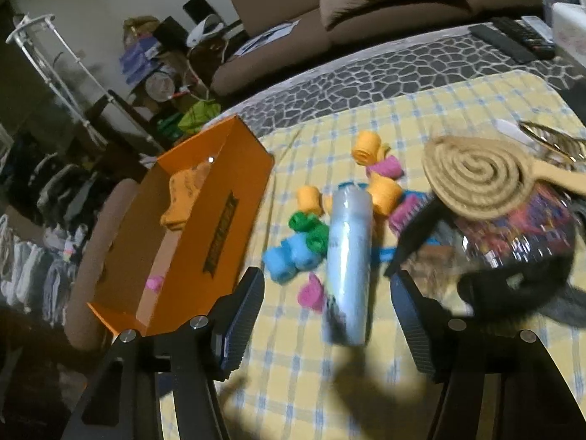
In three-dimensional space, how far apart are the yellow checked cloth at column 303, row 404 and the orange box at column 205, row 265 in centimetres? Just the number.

15.9

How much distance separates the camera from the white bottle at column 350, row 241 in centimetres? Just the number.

19.0

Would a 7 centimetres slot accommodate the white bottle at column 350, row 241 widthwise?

yes

